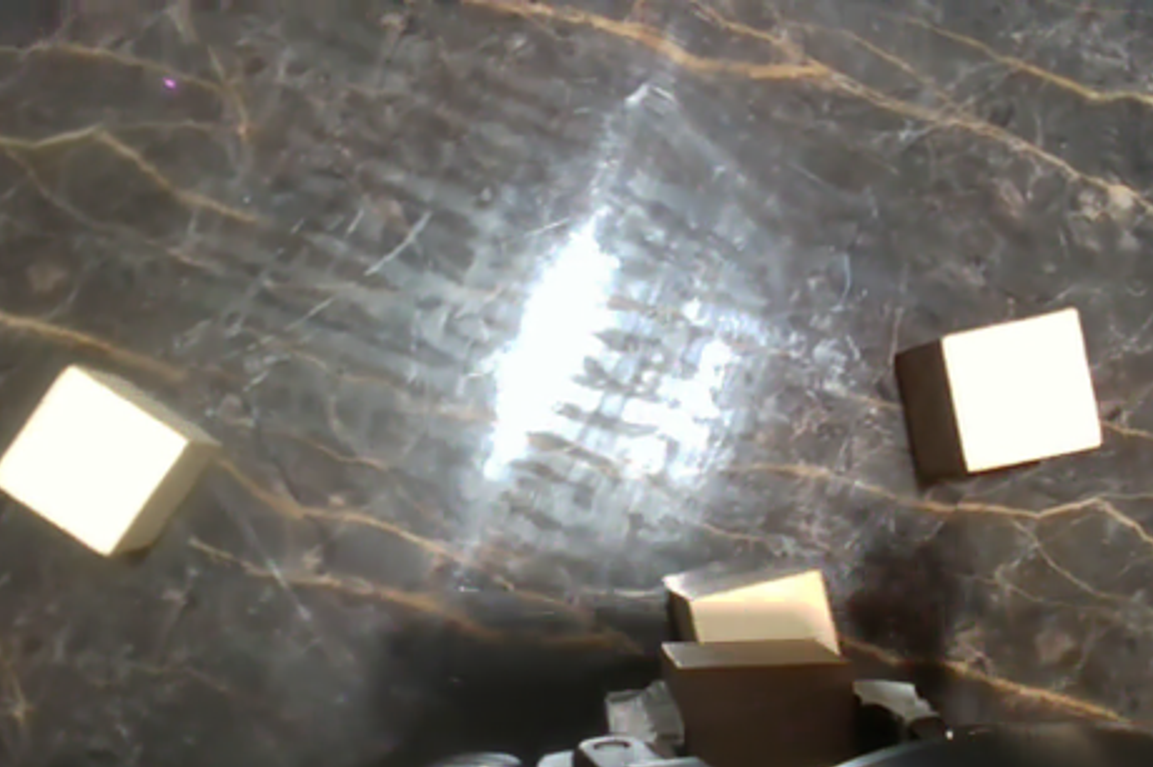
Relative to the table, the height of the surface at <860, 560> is 0 centimetres.
